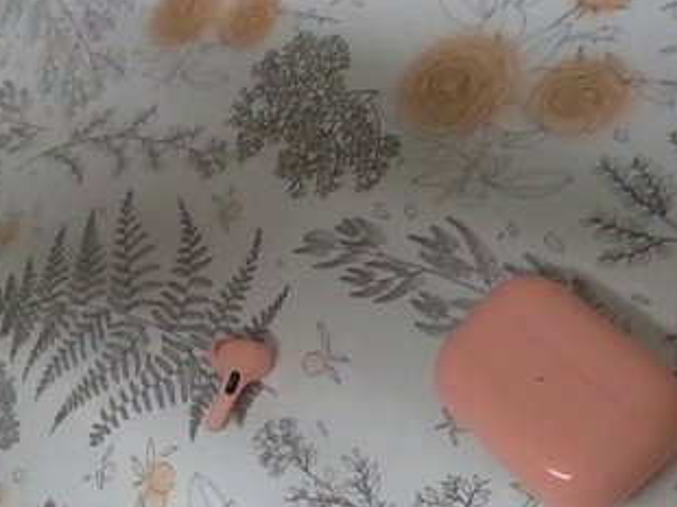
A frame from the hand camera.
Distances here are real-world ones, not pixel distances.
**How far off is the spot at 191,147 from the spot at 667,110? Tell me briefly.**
I'd say 17.5 cm.

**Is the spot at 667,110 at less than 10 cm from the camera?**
no

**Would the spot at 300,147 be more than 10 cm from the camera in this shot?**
yes

